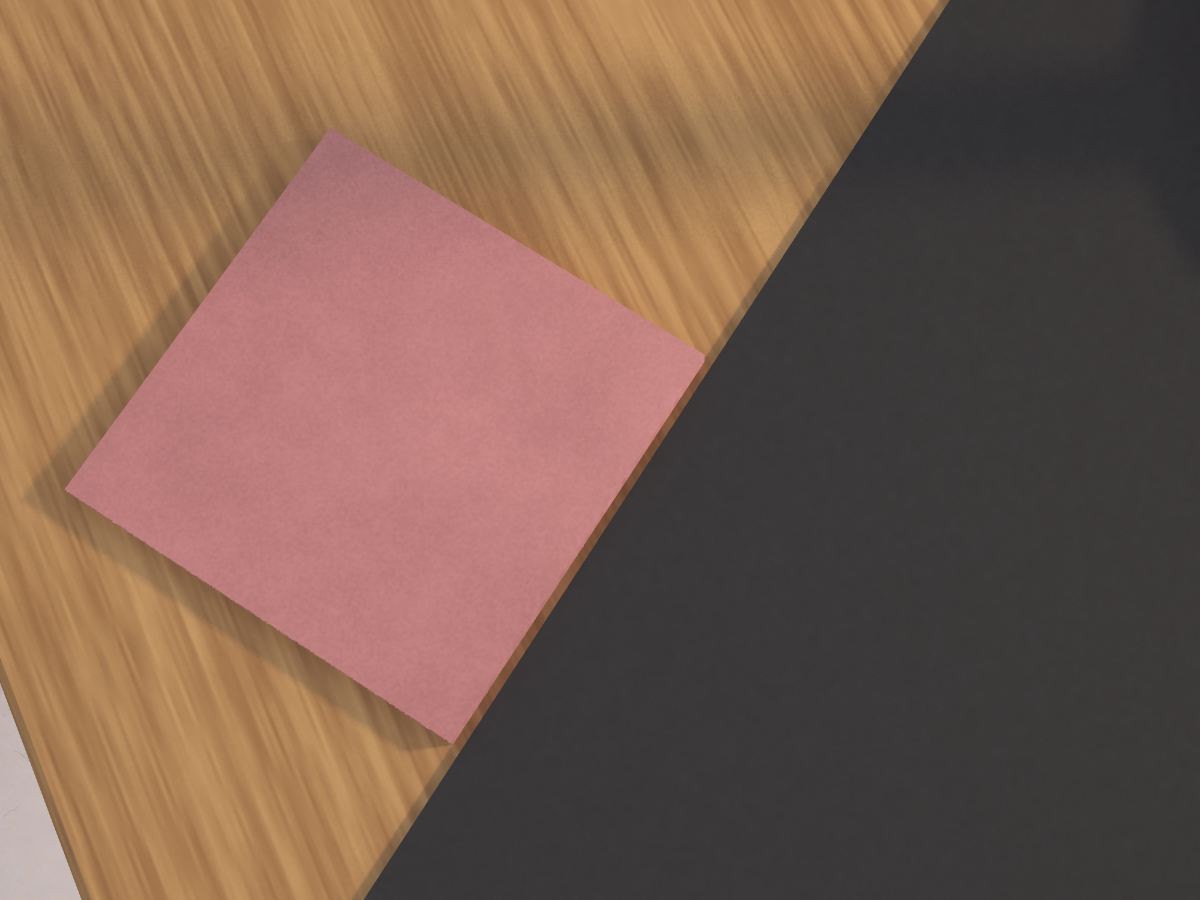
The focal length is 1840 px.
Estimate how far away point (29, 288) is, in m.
0.331
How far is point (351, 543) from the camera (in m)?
0.314
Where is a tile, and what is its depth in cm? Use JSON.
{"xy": [388, 432], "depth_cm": 31.9}
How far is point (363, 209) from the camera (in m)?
0.330
